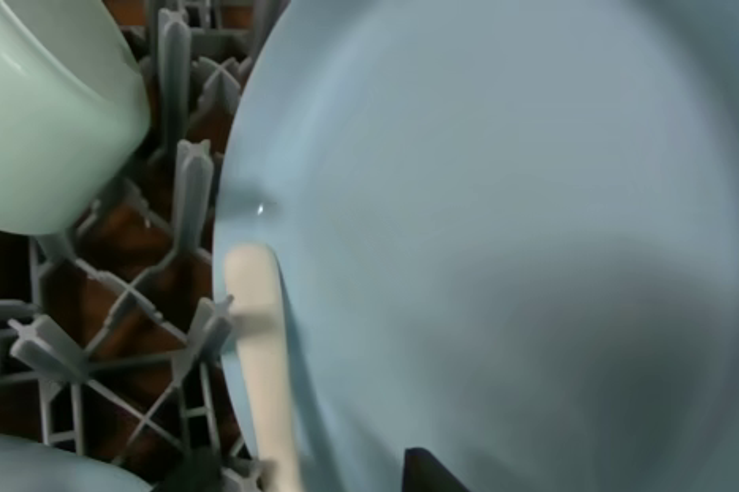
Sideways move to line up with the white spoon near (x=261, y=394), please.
Left by 1.7 centimeters
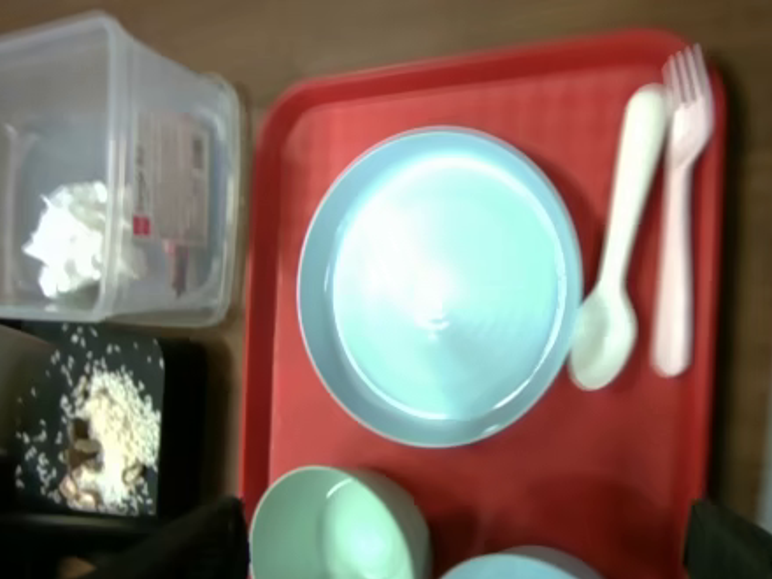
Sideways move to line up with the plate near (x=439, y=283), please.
Left by 1.7 centimeters
